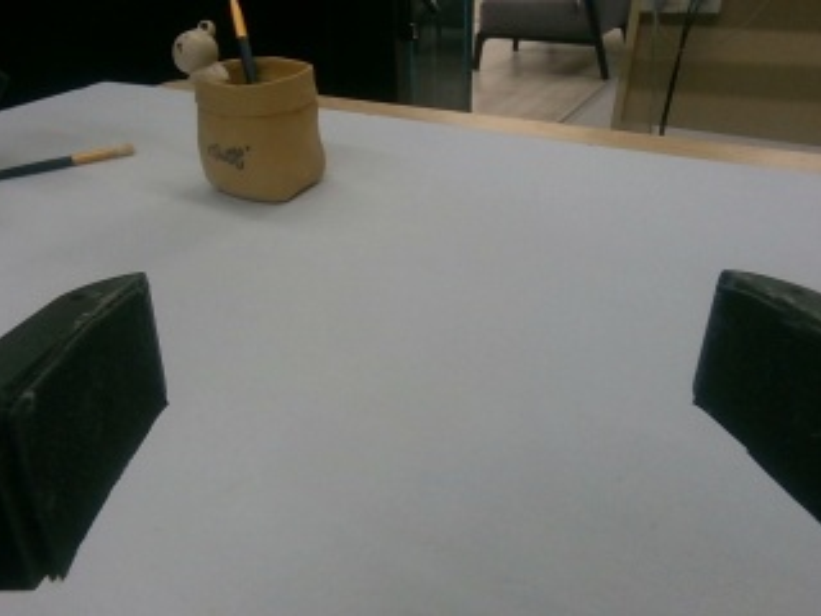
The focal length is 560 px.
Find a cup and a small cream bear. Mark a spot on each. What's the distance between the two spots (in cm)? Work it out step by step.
Cup: at (260, 139), depth ≈ 34.8 cm
Small cream bear: at (196, 50), depth ≈ 33.6 cm
Offset in the image plane ≈ 6.3 cm
Depth offset = 34.8 - 33.6 = 1.2 cm
Distance = sqrt(offset in the image plane^2 + depth offset^2) = sqrt(6.3^2 + 1.2^2) = 6.4 cm
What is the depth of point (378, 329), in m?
0.257
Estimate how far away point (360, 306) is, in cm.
27.2
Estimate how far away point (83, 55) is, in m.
1.163
